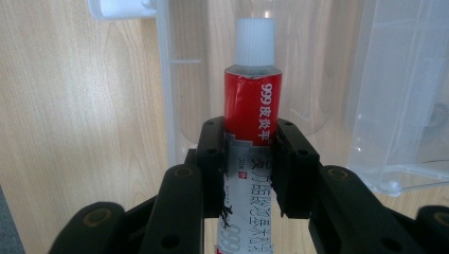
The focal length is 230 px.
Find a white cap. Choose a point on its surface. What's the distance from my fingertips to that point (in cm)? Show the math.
Where the fingertips would meet: pixel (242, 140), depth ≈ 11.2 cm
White cap: pixel (254, 34), depth ≈ 8.2 cm
Forward = object depth − fingertip depth = 8.2 − 11.2 = -3.0 cm
Right of the fingertips ≈ 0.2 cm
Down from the fingertips ≈ -4.0 cm
Straight-line distance = √(forward² + right² + down²) = √((-3.0)² + 0.2² + (-4.0)²) = 5.0 cm
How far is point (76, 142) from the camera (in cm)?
22.8
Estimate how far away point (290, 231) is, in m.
0.32
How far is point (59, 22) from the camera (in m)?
0.20
